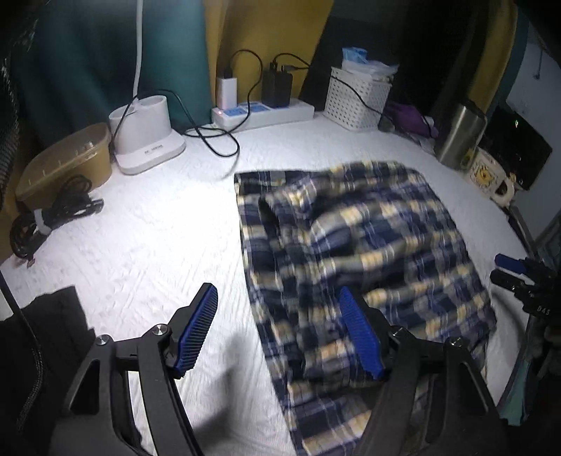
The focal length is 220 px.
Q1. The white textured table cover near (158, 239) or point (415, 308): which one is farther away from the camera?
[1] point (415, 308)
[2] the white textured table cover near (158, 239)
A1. [2]

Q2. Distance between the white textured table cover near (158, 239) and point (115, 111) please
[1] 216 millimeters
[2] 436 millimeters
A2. [1]

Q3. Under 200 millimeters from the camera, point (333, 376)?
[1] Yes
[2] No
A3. [1]

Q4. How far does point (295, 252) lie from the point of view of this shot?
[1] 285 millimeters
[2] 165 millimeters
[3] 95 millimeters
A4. [2]

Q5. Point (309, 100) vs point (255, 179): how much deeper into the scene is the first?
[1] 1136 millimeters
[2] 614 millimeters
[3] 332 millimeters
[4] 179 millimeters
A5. [4]

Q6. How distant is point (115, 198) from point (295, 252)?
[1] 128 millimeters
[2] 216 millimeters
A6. [2]

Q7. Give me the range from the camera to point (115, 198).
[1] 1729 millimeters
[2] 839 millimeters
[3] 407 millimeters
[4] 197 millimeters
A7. [4]

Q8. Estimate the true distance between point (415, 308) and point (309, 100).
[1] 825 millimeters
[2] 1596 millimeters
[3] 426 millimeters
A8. [3]

